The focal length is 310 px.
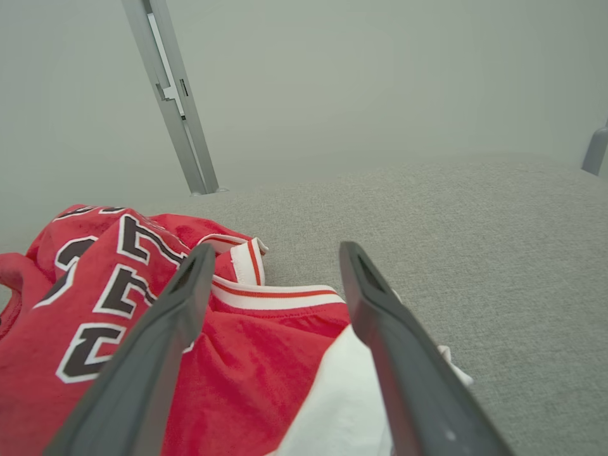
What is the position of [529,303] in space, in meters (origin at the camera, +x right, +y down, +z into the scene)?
(0.154, 0.052, 0.231)

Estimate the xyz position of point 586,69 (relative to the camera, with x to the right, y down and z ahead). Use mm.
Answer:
(611, -343, 723)

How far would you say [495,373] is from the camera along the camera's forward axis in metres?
0.192

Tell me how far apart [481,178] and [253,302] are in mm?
325

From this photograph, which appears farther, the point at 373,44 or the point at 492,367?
the point at 373,44

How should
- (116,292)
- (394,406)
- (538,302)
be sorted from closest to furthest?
(394,406) < (116,292) < (538,302)

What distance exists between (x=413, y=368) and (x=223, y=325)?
0.448 ft

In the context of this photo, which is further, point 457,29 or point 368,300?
point 457,29

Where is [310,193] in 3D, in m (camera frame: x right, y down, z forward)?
(0.008, -0.044, 0.408)

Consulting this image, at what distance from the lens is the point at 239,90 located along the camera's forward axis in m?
0.662

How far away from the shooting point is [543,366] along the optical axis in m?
0.194

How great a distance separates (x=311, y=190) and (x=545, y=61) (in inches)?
25.63

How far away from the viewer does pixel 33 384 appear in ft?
0.361

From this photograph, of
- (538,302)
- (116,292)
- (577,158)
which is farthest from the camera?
(577,158)

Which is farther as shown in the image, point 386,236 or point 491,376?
point 386,236

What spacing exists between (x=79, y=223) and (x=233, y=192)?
26.9 centimetres

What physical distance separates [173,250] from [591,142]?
1018 millimetres

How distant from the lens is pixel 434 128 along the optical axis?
0.752 m

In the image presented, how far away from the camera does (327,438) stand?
0.140 m

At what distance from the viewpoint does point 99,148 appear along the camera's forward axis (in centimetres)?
69.3

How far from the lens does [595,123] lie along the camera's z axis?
789mm

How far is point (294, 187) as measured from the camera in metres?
0.436

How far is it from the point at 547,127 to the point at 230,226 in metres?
0.813
